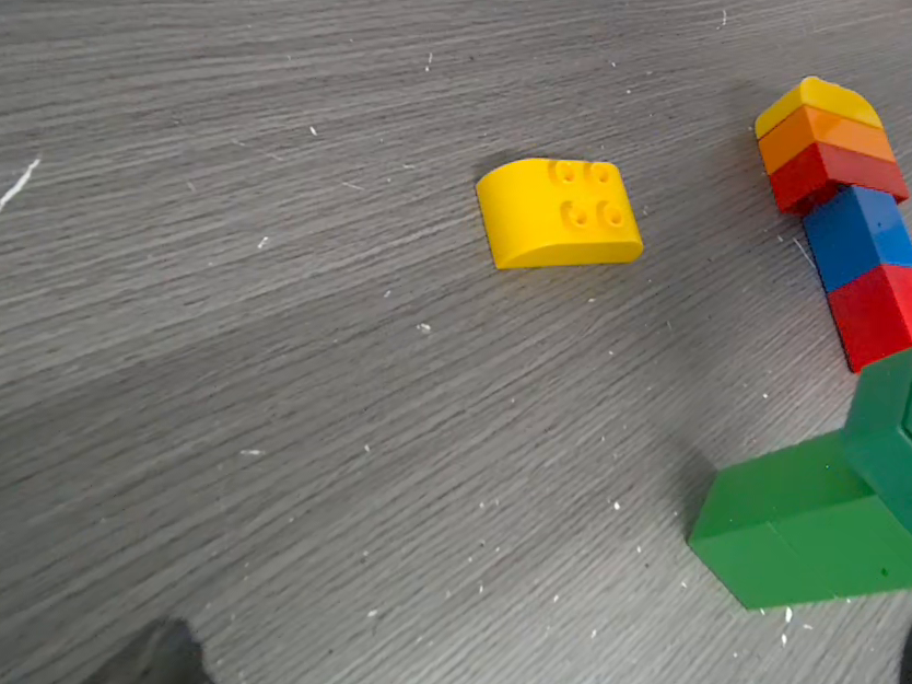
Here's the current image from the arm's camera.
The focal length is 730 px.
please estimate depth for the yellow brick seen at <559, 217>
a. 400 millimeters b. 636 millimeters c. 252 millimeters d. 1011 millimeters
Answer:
c
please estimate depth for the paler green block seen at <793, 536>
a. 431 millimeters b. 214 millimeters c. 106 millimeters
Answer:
b
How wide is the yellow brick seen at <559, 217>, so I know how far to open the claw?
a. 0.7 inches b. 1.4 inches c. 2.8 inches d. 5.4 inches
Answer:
b
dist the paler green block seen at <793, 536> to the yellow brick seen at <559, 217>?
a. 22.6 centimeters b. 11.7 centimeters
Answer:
b
